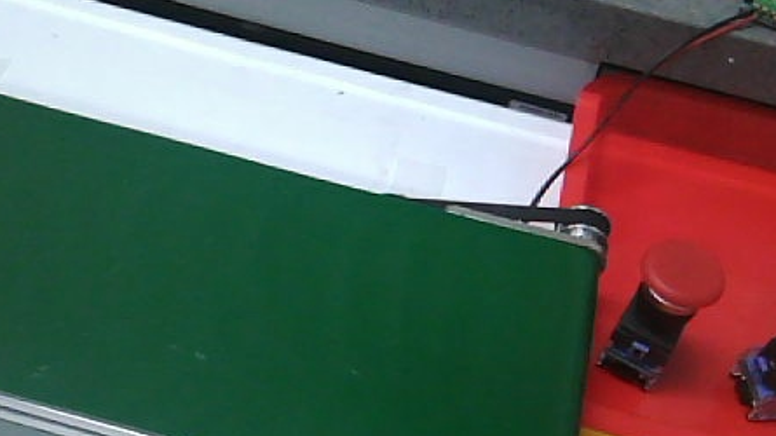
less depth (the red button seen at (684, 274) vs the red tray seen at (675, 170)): red button
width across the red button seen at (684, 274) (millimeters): 37
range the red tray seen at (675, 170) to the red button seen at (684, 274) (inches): 6.7
